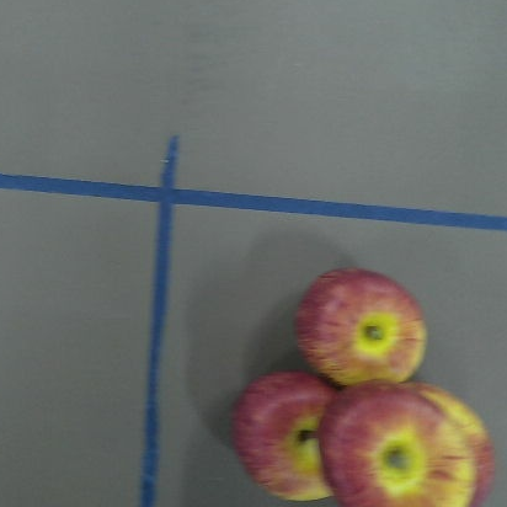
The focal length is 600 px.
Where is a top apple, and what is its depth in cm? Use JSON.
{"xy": [359, 323], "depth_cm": 30.1}
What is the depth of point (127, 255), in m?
0.357
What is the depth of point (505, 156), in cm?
36.8
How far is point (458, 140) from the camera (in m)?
0.367
